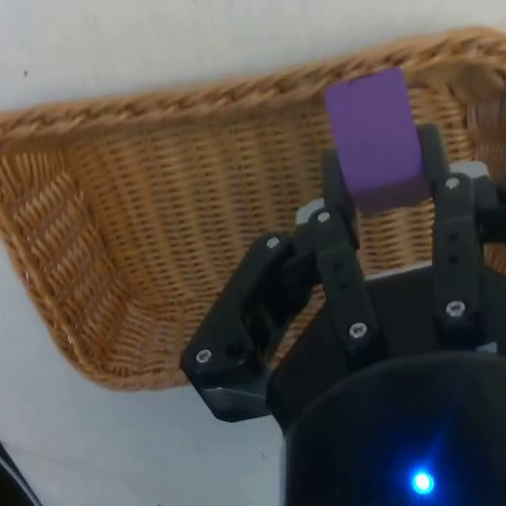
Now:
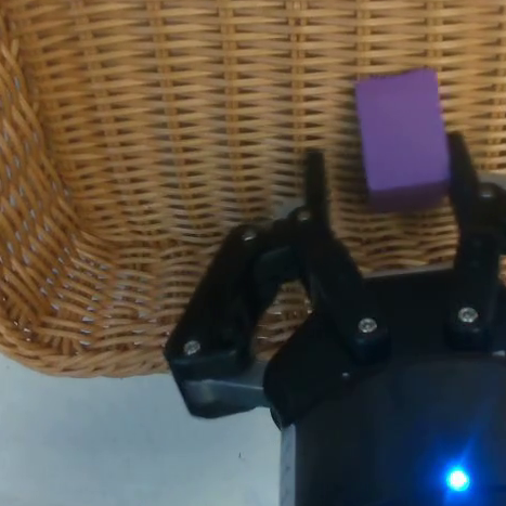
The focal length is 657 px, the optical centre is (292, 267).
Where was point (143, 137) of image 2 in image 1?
[162, 238]
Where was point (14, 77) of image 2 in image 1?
[83, 212]
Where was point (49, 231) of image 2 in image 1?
[110, 300]
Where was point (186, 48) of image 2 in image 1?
[178, 185]
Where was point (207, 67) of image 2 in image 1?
[192, 195]
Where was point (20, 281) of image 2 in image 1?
[93, 332]
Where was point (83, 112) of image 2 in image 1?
[125, 227]
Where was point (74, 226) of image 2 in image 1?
[126, 296]
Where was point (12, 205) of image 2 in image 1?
[86, 286]
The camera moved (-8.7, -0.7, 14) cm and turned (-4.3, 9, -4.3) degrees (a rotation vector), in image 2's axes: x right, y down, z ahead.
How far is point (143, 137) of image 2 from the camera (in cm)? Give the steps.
Same point in image 1: (162, 238)
Lens distortion: small
Corrected for the turn = (162, 238) rotated by (4.3, -9, 4.3) degrees = (54, 172)
Shift in x = 54 - 143 = -89 px
Pixels from centre = 54 - 292 = -238 px
Depth = (focal length * move right - pixels from centre * move ahead) / shift = (657 * (-8.7) - (-238) * 14) / (-89) = (-5715.9 - (-3332)) / (-89) = -2383.9 / (-89) = 26.8 cm
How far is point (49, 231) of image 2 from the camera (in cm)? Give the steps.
Same point in image 1: (110, 300)
Lens distortion: small
Corrected for the turn = (110, 300) rotated by (4.3, -9, 4.3) degrees = (-7, 233)
Shift in x = -7 - 49 = -56 px
Pixels from centre = -7 - 292 = -299 px
Depth = (focal length * move right - pixels from centre * move ahead) / shift = (657 * (-8.7) - (-299) * 14) / (-56) = (-5715.9 - (-4186)) / (-56) = -1529.9 / (-56) = 27.3 cm
